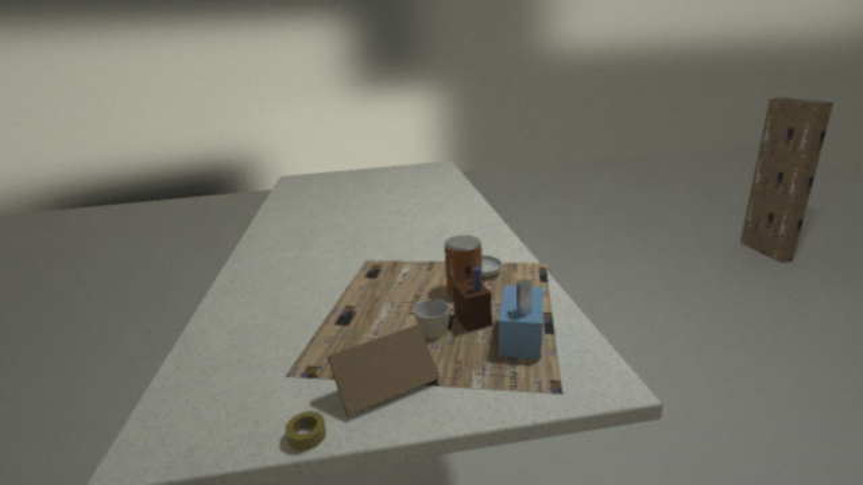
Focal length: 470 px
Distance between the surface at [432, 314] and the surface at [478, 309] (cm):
8.9
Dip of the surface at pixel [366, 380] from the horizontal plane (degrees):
44
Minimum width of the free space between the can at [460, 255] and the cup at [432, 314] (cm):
9.2
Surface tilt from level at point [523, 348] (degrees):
90
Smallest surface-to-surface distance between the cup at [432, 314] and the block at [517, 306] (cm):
9.0
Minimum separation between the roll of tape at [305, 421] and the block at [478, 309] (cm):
29.7
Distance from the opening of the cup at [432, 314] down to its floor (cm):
4.2
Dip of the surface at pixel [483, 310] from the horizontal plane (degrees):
90
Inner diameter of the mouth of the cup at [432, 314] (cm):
6.0
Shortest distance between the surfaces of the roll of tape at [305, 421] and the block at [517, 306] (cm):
28.9
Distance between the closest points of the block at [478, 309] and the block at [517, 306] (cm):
2.0
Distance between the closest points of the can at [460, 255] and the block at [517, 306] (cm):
9.4
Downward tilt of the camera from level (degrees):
22
